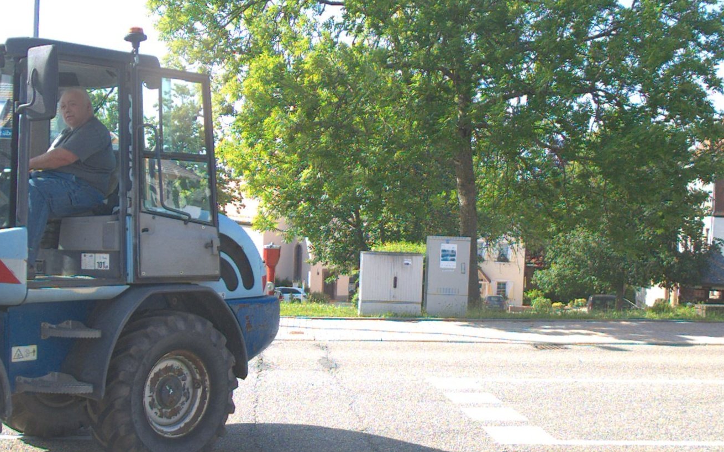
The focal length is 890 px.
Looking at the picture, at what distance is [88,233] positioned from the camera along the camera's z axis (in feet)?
19.2

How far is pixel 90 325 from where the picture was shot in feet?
18.8

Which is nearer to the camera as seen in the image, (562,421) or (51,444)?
(51,444)

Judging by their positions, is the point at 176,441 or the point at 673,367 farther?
the point at 673,367

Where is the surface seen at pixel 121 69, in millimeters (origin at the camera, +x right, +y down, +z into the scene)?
(-1563, -968, 5786)

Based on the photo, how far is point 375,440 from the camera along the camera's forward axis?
6935 millimetres

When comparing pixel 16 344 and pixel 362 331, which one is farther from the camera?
pixel 362 331

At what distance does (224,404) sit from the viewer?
6.04m

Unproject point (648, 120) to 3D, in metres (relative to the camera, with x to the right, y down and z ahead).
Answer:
(5.42, -1.91, 17.17)

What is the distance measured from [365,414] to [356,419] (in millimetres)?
231

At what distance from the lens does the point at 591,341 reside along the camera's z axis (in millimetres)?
13774

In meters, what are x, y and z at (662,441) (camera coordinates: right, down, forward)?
(2.41, 1.65, 7.18)

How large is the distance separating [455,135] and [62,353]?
1220 centimetres

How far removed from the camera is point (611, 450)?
22.6ft

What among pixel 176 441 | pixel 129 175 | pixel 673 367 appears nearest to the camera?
pixel 176 441

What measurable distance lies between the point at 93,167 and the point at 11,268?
1.00 meters

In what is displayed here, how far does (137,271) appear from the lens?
5856 mm

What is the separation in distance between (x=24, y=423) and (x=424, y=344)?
8.66 m

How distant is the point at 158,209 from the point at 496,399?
442 cm

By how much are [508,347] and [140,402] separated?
26.7 feet

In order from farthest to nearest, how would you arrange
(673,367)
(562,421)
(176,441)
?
(673,367) → (562,421) → (176,441)

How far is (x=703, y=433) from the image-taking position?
750cm

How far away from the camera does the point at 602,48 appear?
58.9ft
